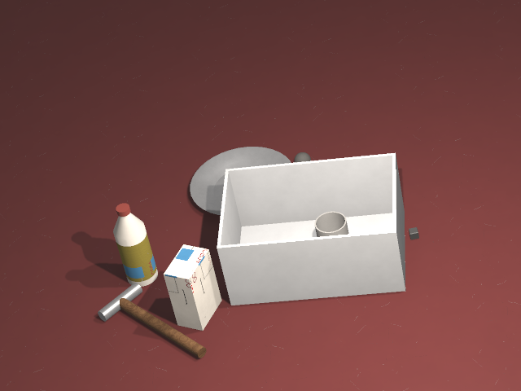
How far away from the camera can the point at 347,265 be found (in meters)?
3.529

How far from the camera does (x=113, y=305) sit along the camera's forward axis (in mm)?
3654

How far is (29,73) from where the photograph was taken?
4.434 m

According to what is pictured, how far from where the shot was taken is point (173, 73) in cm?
432.3

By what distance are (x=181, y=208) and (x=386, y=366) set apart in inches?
28.87

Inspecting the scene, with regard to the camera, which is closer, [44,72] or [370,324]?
[370,324]

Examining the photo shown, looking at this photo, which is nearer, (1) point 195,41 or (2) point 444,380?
(2) point 444,380

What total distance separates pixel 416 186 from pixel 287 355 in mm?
574

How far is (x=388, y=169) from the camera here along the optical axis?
3679 millimetres

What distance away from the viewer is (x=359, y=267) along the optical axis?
3532mm

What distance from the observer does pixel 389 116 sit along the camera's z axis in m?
4.034

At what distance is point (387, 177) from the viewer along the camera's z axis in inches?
145.53

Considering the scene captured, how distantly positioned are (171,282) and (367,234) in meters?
0.425

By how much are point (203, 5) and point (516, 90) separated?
965 millimetres

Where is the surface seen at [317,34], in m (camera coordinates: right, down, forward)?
(0.147, -0.419, 4.347)

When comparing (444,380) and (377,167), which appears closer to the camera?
(444,380)

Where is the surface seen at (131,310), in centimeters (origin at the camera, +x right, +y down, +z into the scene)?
(-28.1, 25.1, 363.6)

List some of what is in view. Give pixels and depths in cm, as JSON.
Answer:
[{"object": "box", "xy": [192, 287], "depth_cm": 350.4}]
